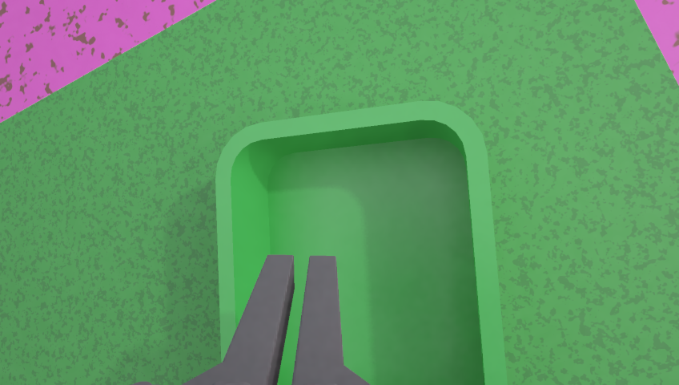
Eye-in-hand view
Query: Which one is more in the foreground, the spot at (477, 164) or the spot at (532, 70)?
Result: the spot at (477, 164)
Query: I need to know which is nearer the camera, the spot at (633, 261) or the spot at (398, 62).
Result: the spot at (633, 261)
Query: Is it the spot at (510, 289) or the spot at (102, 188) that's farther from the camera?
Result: the spot at (102, 188)
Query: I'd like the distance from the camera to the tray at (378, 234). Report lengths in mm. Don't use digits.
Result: one hundred eighty-seven millimetres
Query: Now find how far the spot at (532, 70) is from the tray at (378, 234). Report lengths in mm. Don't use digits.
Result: ninety-three millimetres
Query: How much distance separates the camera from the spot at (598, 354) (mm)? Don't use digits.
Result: one hundred sixty-four millimetres
